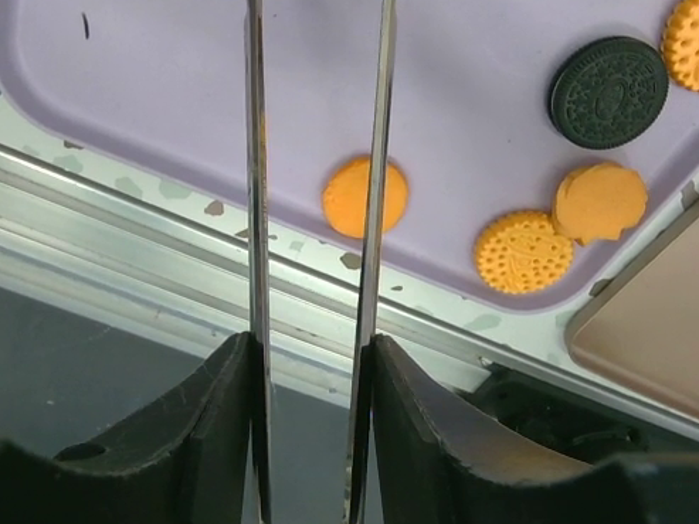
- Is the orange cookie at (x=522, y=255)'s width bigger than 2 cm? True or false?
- true
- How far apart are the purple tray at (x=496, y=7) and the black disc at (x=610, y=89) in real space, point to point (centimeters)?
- I get 5.8 cm.
